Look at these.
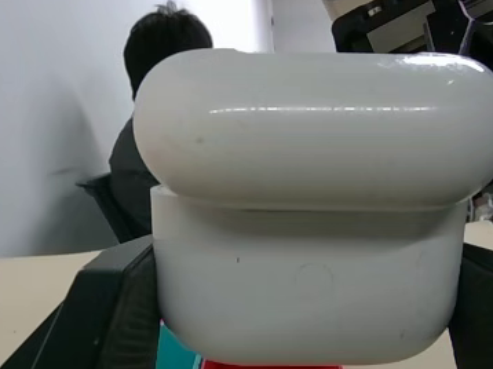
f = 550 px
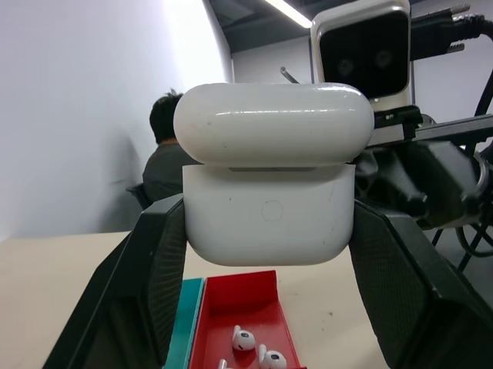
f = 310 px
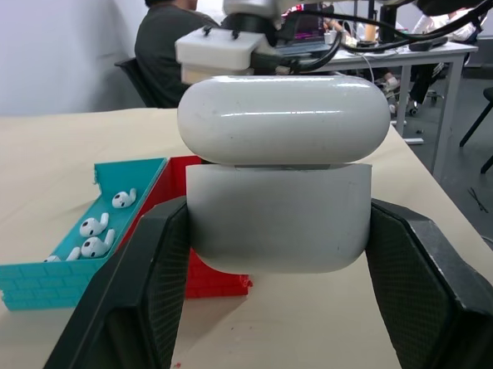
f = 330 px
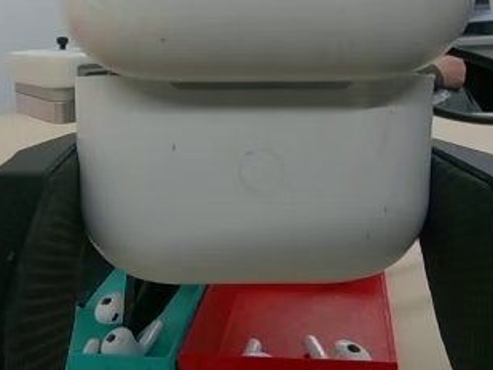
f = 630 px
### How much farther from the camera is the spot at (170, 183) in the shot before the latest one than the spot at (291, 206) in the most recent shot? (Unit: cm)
22.5

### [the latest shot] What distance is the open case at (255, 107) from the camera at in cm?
8.1

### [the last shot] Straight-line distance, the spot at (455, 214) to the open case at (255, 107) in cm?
3.0

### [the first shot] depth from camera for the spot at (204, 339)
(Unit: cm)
8.6

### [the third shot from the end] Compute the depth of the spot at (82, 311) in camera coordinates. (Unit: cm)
6.0

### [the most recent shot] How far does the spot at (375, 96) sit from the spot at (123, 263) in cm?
4.1

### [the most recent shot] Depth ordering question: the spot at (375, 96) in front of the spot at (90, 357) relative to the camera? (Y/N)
Y

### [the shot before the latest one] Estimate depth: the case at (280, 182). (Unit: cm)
8.3

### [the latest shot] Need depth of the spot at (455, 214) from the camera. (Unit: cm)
8.6

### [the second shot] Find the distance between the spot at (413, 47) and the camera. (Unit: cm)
14.2

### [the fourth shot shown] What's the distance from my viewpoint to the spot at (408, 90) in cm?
8.2

